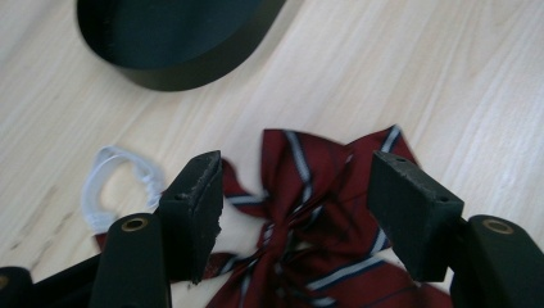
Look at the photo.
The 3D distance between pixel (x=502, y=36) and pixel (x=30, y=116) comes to 0.351 metres.
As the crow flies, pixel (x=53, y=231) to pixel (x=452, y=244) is 0.239 metres.
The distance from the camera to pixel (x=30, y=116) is 0.231 metres.
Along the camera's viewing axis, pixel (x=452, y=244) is 0.070 metres out.
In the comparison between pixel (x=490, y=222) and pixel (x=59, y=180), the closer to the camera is pixel (x=490, y=222).
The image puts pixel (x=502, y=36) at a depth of 0.169 metres.
